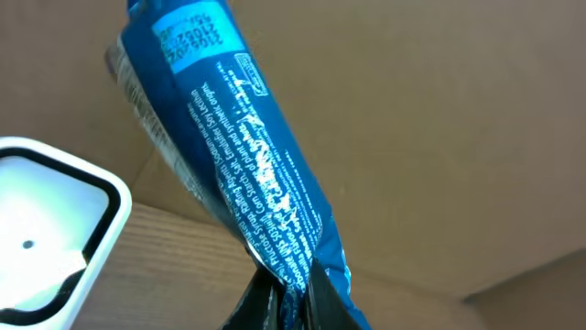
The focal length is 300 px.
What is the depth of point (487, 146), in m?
0.331
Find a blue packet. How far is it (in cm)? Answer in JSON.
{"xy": [192, 82], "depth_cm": 7.2}
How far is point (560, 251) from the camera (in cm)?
52.1
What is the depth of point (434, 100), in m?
0.281
